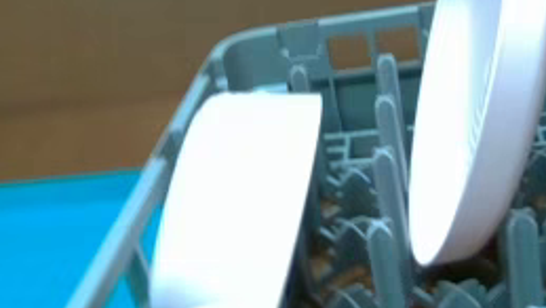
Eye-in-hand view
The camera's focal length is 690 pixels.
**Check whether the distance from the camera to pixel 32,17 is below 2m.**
yes

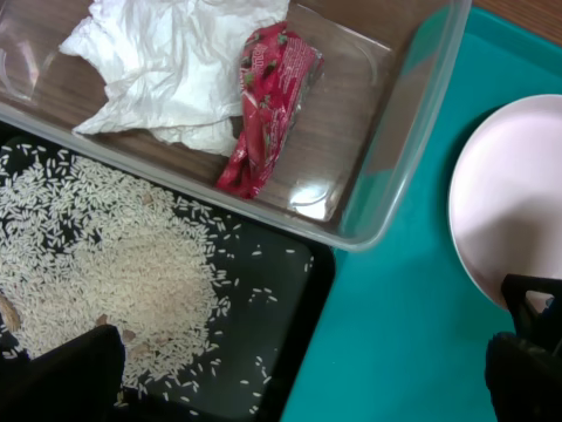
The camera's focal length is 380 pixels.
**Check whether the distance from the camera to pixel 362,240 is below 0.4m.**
yes

